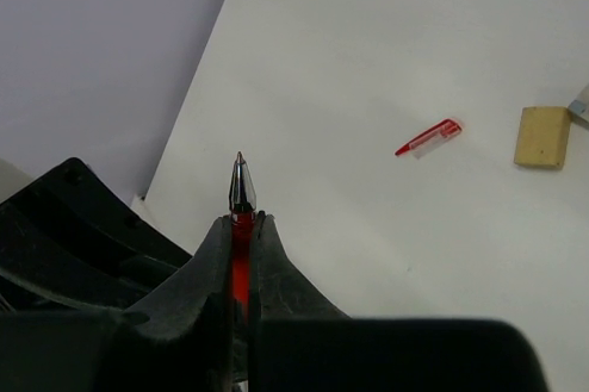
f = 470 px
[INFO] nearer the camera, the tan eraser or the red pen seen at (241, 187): red pen
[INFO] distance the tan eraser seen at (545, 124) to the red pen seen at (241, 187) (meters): 0.190
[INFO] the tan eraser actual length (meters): 0.033
